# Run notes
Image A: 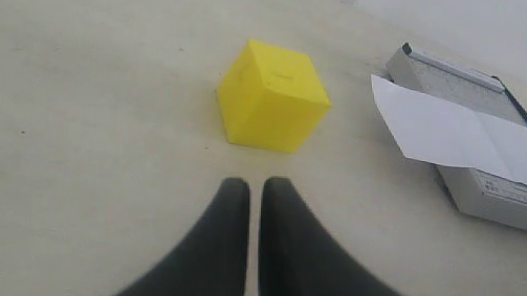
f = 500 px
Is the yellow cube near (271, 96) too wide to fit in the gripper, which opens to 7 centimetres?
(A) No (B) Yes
(B) Yes

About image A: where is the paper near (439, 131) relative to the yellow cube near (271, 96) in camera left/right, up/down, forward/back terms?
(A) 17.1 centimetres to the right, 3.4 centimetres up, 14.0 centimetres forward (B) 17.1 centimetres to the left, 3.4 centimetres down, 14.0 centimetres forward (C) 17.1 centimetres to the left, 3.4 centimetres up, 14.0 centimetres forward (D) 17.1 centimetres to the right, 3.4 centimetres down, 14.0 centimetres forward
(D) 17.1 centimetres to the right, 3.4 centimetres down, 14.0 centimetres forward

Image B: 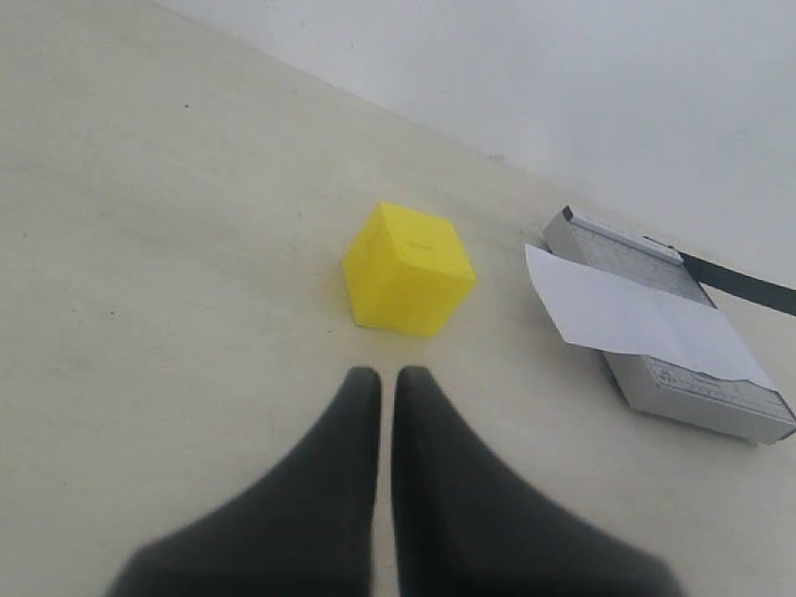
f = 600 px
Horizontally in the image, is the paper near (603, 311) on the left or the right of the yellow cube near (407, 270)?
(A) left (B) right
(B) right

